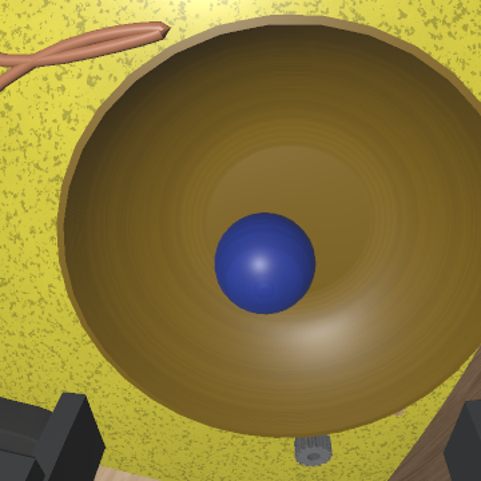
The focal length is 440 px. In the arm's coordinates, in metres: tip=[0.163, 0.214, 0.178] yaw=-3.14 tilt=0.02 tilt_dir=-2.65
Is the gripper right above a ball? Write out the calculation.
Ball: at (265, 263)
Where the gripper would land: (273, 266)
Gap right in the image ≈ -0.003 m
Gap up in the image ≈ 0.001 m
Image right, in the arm's axes = (cos(yaw), sin(yaw)) = (cos(-3.14), sin(-3.14)) = (-1.000, -0.002)
Image up, in the arm's axes = (-sin(yaw), cos(yaw)) = (0.002, -1.000)
Move = gap right * image right + gap up * image up = -0.003 * (-1.000, -0.002) + 0.001 * (0.002, -1.000) = (0.003, -0.001) m
Target = tip + move = (0.163, 0.214) + (0.003, -0.001) = (0.166, 0.213) m
Length of the move = sqrt(0.003^2 + (-0.001)^2) = 0.003 m
Lined up (within 0.02 m)? 0.003 < 0.02, so yes
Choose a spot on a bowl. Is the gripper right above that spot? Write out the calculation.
Bowl: at (318, 161)
Where the gripper would land: (273, 266)
Gap right in the image ≈ 0.020 m
Gap up in the image ≈ 0.030 m
Image right, in the arm's axes = (cos(yaw), sin(yaw)) = (cos(-3.14), sin(-3.14)) = (-1.000, -0.002)
Image up, in the arm's axes = (-sin(yaw), cos(yaw)) = (0.002, -1.000)
Move = gap right * image right + gap up * image up = 0.020 * (-1.000, -0.002) + 0.030 * (0.002, -1.000) = (-0.020, -0.030) m
Target = tip + move = (0.163, 0.214) + (-0.020, -0.030) = (0.143, 0.184) m
Length of the move = sqrt((-0.020)^2 + (-0.030)^2) = 0.036 m
Lined up (within 0.02 m)? 0.036 >= 0.02, so no
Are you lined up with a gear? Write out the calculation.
Gear: at (313, 450)
Where the gripper would land: (273, 266)
Gap right in the image ≈ 0.028 m
Gap up in the image ≈ -0.152 m
Image right, in the arm's axes = (cos(yaw), sin(yaw)) = (cos(-3.14), sin(-3.14)) = (-1.000, -0.002)
Image up, in the arm's axes = (-sin(yaw), cos(yaw)) = (0.002, -1.000)
Move = gap right * image right + gap up * image up = 0.028 * (-1.000, -0.002) + (-0.152) * (0.002, -1.000) = (-0.028, 0.152) m
Target = tip + move = (0.163, 0.214) + (-0.028, 0.152) = (0.135, 0.366) m
Length of the move = sqrt((-0.028)^2 + 0.152^2) = 0.155 m
Lined up (within 0.02 m)? 0.155 >= 0.02, so no
